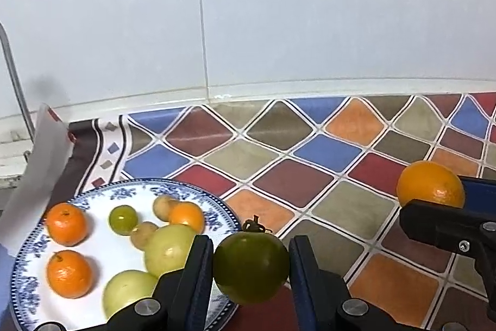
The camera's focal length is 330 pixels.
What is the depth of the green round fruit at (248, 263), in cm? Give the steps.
Real size ≈ 2.6 cm
Endpoints: (224, 239), (276, 291)
Apparent size = √((276 − 224)² + (291 − 239)²) = 74 px
Distance = focal length × real size / apparent size = 330 × 2.6 / 74 = 11.6 cm
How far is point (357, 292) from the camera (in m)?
0.242
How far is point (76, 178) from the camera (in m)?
0.376
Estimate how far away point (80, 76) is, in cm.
40.7
